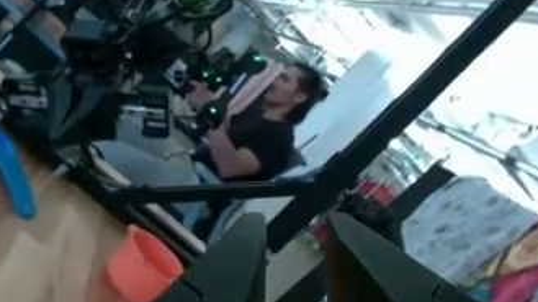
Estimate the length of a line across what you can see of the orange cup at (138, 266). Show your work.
Physical size ≈ 8.3 cm
Opposite edges: (116, 289), (163, 242)
Size in the image = √((163 − 116)² + (289 − 242)²) = 66 px
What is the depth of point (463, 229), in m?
3.248
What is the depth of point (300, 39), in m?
5.004
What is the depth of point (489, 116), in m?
4.784
